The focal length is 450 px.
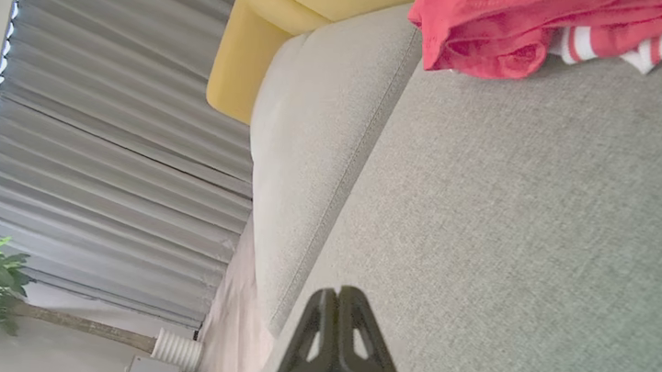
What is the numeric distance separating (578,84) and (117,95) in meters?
3.768

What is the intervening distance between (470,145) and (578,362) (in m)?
0.135

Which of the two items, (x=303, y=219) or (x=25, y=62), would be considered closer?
(x=303, y=219)

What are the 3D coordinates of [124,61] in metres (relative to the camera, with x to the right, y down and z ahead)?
(-1.490, -0.889, 3.456)

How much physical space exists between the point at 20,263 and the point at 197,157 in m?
1.454

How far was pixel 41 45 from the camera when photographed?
3.357m

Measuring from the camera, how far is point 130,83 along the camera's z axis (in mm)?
3498

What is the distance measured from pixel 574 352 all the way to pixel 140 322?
426.3 centimetres

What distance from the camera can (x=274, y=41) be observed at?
2745 millimetres

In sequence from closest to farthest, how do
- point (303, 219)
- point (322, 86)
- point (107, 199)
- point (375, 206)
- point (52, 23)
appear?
1. point (375, 206)
2. point (303, 219)
3. point (322, 86)
4. point (52, 23)
5. point (107, 199)

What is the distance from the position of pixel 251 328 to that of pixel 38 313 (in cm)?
191.3

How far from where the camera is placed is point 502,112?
0.772ft

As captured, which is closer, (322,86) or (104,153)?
(322,86)

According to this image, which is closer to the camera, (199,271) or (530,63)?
(530,63)

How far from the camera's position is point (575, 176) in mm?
174

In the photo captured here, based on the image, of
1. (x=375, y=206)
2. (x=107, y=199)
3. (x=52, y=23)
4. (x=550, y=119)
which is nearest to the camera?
(x=550, y=119)

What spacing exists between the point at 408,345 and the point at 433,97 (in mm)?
182

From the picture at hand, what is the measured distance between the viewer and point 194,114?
362.2 cm

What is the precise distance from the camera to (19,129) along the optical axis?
346.4 centimetres

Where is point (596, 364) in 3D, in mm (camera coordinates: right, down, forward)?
(83, 55, 133)

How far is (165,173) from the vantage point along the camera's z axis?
3693 millimetres

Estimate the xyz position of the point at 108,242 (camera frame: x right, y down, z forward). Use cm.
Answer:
(-186.3, 46.8, 377.0)

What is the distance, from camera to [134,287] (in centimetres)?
390.4
